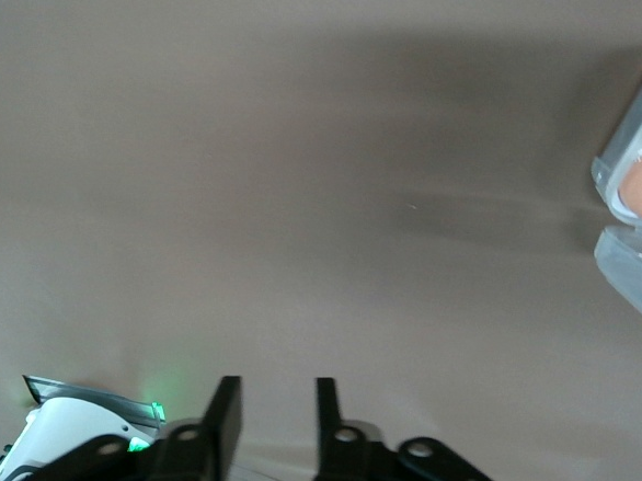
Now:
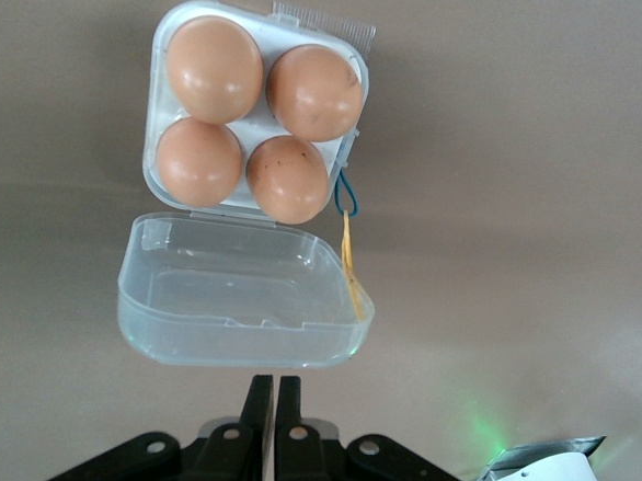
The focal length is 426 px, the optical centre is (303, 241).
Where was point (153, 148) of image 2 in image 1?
[624, 173]
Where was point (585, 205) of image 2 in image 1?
out of view
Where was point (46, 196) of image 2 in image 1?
[486, 206]
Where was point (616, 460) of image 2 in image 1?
out of view
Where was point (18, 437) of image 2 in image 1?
[372, 394]
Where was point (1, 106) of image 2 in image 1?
[486, 137]
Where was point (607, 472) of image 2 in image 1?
out of view
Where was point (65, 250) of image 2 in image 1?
[480, 250]
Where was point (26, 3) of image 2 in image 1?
[542, 60]
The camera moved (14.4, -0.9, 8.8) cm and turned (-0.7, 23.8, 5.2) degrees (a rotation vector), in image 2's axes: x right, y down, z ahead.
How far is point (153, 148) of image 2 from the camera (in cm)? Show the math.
In image 1: (624, 173)
Lens distortion: small
With the camera's turn undone = (624, 173) rotated by (0.7, -23.8, -5.2) degrees = (398, 164)
Parallax in x = 398 - 153 = 245 px
Pixels from centre = 398 - 303 = 95 px
Depth = (focal length × move right - pixels from centre × move ahead) / parallax = (426 × 14.4 - 95 × 8.8) / 245 = (6134.4 - 836) / 245 = 5298.4 / 245 = 21.6 cm
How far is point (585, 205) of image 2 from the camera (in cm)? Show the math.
In image 1: out of view, so can't triangulate
Estimated depth ≈ 34.7 cm
